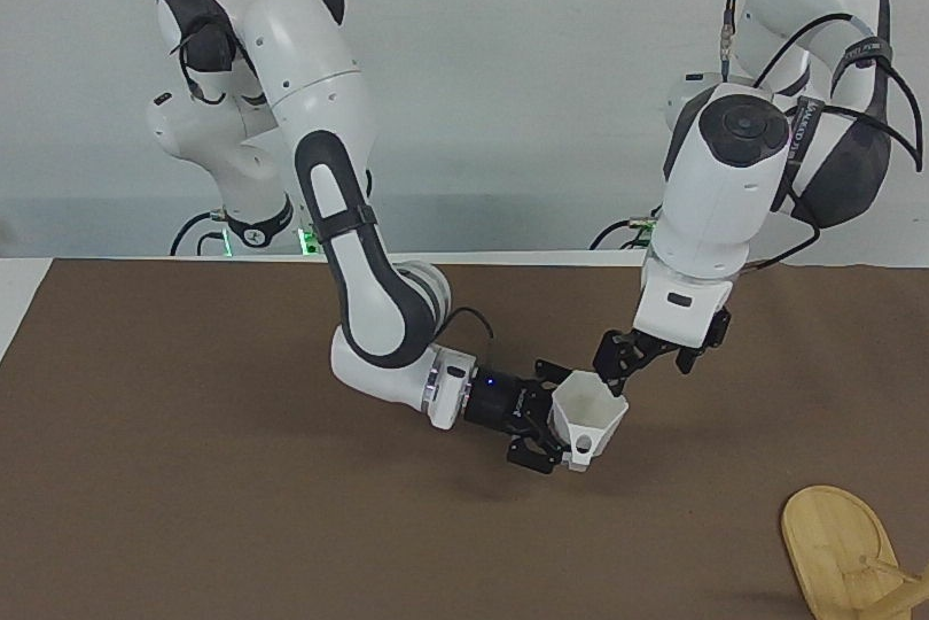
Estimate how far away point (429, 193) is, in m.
1.890
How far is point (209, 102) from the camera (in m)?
1.056
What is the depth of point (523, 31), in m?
1.539
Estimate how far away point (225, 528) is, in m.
0.941
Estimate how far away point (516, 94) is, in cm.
166.7
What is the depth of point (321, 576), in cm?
90.5
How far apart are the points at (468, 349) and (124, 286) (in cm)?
59.9
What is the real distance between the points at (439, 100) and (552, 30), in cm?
29.8
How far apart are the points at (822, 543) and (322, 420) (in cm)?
71.2
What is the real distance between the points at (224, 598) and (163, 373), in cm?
39.0
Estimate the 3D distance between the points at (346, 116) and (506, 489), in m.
0.520
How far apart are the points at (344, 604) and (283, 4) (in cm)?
68.4
